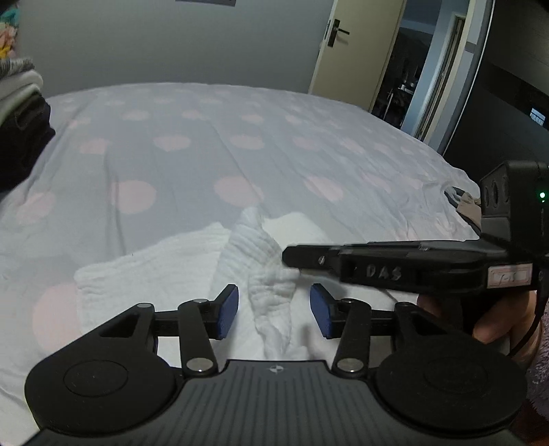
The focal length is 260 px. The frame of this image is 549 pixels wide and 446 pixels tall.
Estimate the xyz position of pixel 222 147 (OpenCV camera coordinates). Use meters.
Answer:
(-0.098, -0.152, 0.441)

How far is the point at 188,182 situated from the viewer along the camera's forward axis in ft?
1.090

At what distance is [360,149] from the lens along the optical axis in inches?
24.60

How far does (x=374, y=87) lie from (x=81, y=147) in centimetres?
239.1

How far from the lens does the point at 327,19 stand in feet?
4.699

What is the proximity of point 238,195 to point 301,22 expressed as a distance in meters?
1.844

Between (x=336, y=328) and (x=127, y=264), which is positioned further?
(x=127, y=264)

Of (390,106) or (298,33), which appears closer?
(298,33)

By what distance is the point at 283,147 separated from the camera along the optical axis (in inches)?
19.79

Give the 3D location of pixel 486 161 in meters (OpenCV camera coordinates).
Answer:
(1.539, -0.513, 1.373)

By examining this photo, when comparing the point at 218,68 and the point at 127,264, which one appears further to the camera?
the point at 218,68

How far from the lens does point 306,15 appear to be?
138.1 centimetres

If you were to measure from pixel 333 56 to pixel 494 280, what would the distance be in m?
2.101

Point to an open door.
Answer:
(357, 51)

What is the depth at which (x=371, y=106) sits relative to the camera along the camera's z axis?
2.165m

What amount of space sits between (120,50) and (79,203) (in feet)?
5.142

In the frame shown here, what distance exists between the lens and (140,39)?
3.617 feet

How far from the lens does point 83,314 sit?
160 mm
